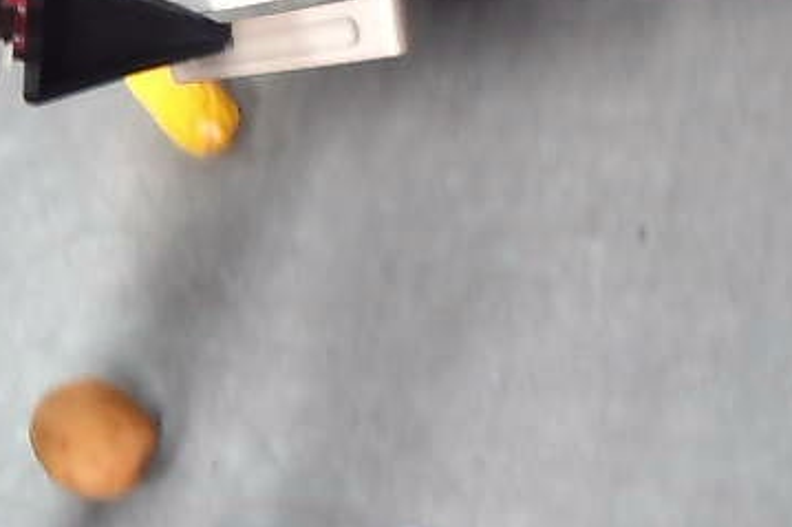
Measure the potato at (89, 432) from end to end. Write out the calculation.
Physical size: about 7.8 cm
Edge pixels: (47, 390), (140, 482)
Size in pixels = sqrt((140 - 47)^2 + (482 - 390)^2) = 131 px
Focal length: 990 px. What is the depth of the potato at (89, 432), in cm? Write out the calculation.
Distance from the camera = focal length * physical size / size in pixels = 990 * 7.8 / 131 = 58.9 cm
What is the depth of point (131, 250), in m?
0.664
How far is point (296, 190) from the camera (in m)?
0.586
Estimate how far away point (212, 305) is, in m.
0.604
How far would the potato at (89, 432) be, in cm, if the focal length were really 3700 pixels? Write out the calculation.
Distance from the camera = focal length * physical size / size in pixels = 3700 * 7.8 / 131 = 220.3 cm
